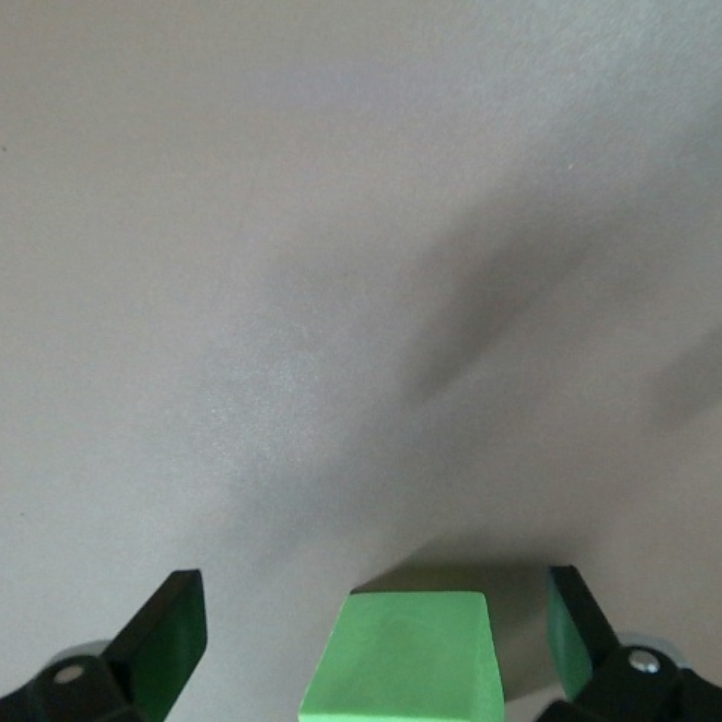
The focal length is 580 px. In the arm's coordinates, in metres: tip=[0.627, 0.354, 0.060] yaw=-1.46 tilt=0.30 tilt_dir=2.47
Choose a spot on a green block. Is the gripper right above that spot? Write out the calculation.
Green block: at (409, 655)
Going straight down, the gripper lands at: (421, 467)
Offset right in the picture ≈ 0.001 m
Offset up in the picture ≈ -0.062 m
Picture right, in the arm's axes = (cos(yaw), sin(yaw)) = (cos(-1.46), sin(-1.46)) = (0.111, -0.994)
Picture up, in the arm's axes = (-sin(yaw), cos(yaw)) = (0.994, 0.111)
Move = offset right · picture right + offset up · picture up = 0.001 · (0.111, -0.994) + (-0.062) · (0.994, 0.111) = (-0.062, -0.008) m
New position = tip + move = (0.627, 0.354) + (-0.062, -0.008) = (0.565, 0.346) m
Distance to move = √((-0.062)² + (-0.008)²) = 0.063 m
Lined up (within 0.02 m)? 0.063 ≥ 0.02, so no
